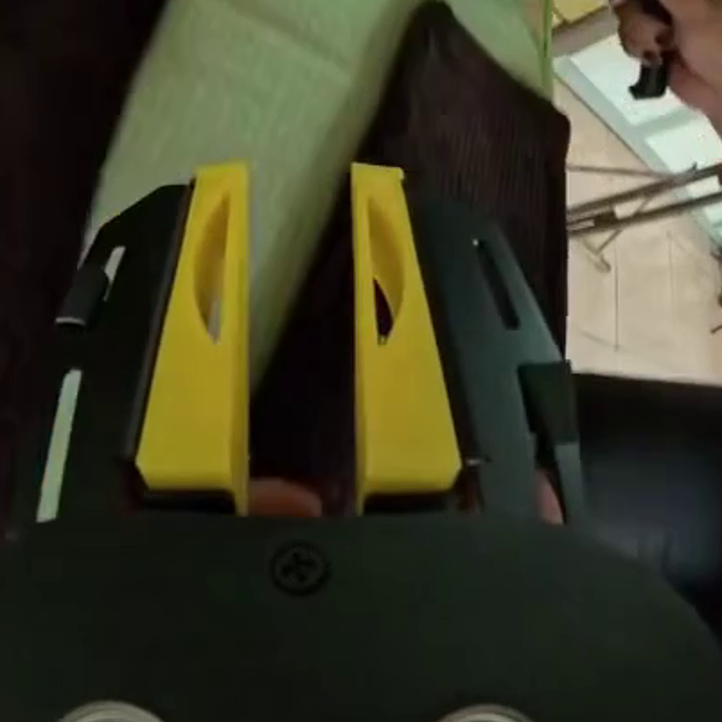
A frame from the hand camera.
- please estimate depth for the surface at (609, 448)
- Roughly 45.2 centimetres from the viewpoint.
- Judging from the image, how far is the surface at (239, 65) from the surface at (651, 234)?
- Roughly 281.8 centimetres.
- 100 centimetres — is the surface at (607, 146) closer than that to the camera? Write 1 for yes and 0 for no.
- 0
